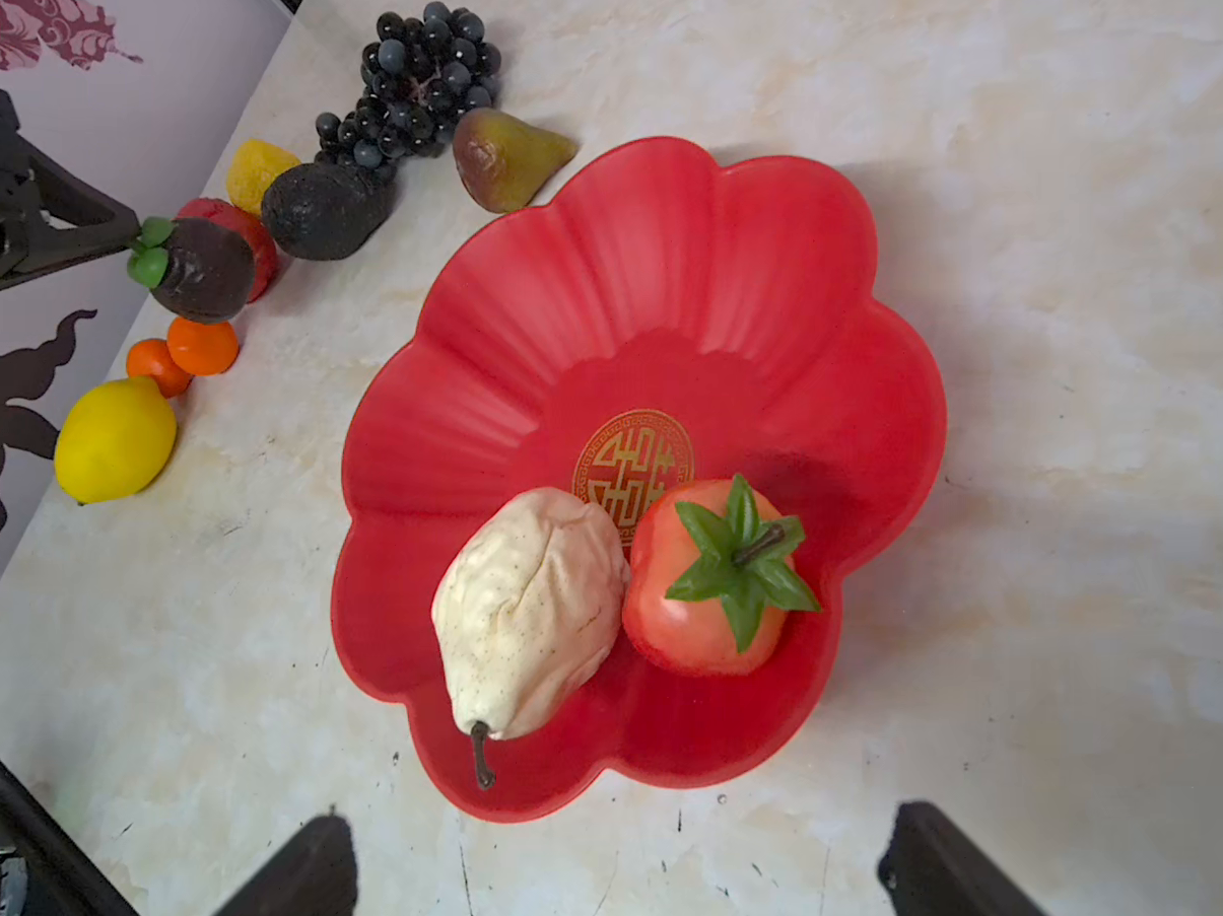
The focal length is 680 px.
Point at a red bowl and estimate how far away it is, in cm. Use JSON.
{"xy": [620, 226], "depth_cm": 31.5}
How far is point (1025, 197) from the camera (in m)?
0.262
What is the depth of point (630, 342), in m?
0.328
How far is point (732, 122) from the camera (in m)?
0.352
